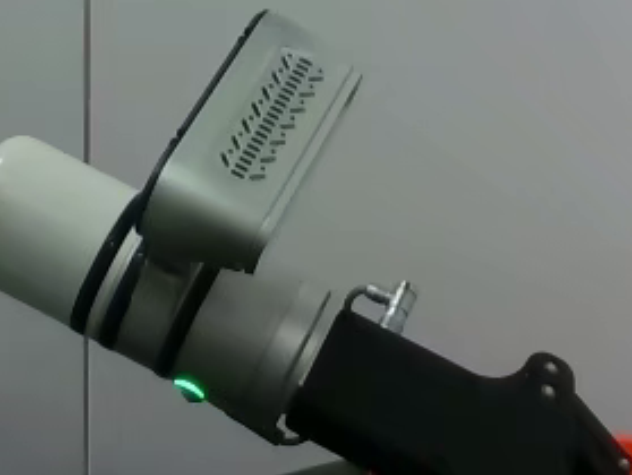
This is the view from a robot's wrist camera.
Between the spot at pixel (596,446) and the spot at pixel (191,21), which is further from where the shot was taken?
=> the spot at pixel (191,21)
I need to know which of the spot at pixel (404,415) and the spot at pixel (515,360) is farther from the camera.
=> the spot at pixel (515,360)
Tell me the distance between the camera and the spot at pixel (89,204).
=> approx. 49.7 cm
